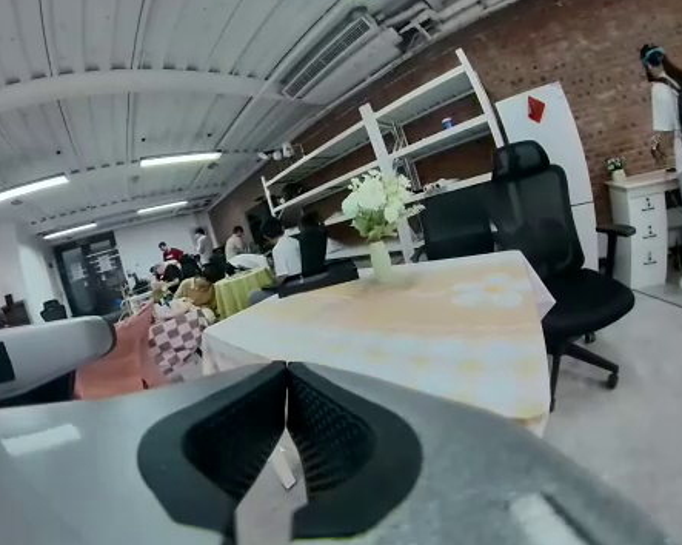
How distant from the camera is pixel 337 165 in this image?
312.4 centimetres

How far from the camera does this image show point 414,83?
211.2 centimetres

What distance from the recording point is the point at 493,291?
46.2 cm

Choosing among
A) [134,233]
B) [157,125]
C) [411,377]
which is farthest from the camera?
[134,233]

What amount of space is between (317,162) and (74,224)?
17.080 ft

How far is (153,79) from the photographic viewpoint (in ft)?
4.005

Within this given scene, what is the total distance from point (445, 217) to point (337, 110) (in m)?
2.265

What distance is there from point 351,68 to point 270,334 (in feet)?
9.197

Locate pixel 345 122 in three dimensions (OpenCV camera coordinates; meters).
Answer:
(0.133, -2.010, 2.798)

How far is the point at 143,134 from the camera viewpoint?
2.040 m

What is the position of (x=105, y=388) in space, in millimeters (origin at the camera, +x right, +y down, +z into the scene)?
(-1017, 574, 670)

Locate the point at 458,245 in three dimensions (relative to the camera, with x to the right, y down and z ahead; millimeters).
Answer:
(840, -178, 1631)

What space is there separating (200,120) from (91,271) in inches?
181.65

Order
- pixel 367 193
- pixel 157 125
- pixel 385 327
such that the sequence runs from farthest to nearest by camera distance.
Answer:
pixel 157 125 > pixel 367 193 > pixel 385 327

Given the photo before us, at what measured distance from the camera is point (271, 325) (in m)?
0.600

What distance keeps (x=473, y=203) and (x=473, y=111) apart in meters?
1.172

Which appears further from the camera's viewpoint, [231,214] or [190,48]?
[231,214]

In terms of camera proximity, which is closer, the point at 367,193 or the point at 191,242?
the point at 367,193

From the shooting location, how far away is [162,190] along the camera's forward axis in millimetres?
3913

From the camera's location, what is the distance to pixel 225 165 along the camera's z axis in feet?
13.191

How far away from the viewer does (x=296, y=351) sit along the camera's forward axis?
0.440m

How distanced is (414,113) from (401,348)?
2.576m

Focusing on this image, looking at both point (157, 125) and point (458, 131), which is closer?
point (458, 131)
